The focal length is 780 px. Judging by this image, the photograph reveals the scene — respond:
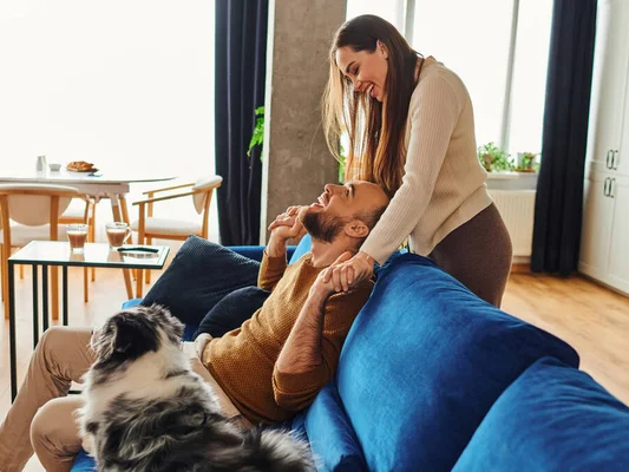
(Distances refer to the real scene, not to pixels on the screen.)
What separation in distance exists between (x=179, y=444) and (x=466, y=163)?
1.13 metres

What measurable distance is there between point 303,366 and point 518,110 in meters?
5.04

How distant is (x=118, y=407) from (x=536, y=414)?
0.94 m

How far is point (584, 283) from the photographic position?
6.04m

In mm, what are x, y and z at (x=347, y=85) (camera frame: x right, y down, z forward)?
(101, -459, 2364)

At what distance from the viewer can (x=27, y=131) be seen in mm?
5889

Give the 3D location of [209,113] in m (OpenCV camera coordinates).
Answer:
(-0.82, -0.96, 6.05)

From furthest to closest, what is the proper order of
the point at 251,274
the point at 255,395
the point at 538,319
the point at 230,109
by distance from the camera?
the point at 230,109 > the point at 538,319 > the point at 251,274 > the point at 255,395

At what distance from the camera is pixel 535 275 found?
20.6ft

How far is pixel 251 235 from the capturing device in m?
6.10

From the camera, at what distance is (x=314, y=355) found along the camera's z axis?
1938 mm

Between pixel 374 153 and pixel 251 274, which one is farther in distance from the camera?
pixel 251 274

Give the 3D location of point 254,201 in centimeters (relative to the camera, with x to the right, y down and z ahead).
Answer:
(-47, -27, 603)

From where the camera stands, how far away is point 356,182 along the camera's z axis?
226 cm

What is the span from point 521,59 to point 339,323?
16.3ft

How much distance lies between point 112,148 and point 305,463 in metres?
4.92

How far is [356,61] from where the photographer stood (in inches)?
86.3

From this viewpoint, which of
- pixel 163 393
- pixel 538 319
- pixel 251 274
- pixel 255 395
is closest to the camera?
pixel 163 393

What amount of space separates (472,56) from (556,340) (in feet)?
17.3

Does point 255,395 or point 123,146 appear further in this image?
point 123,146

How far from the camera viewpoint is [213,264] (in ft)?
10.3

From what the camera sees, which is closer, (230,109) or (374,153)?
(374,153)

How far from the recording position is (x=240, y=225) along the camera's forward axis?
6.12 metres
